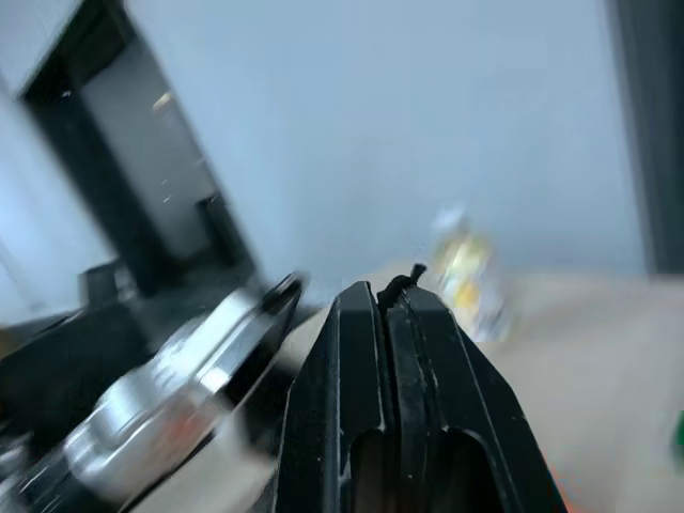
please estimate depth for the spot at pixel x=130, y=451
approx. 22.1 cm
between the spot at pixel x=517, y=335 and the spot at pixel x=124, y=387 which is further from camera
the spot at pixel x=517, y=335
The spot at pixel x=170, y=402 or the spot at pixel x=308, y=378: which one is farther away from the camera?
the spot at pixel x=170, y=402
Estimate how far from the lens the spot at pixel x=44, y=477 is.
approx. 23.8 cm
